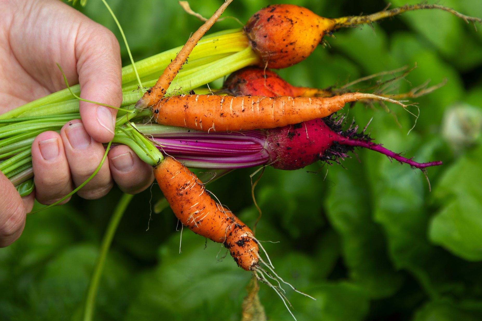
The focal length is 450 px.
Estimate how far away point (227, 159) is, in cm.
21.2
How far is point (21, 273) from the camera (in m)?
0.27
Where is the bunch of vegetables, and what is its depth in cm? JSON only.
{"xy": [208, 114], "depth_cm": 20.2}
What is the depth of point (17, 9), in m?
0.22
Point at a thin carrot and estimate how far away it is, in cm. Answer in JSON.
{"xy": [248, 111], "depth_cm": 20.0}
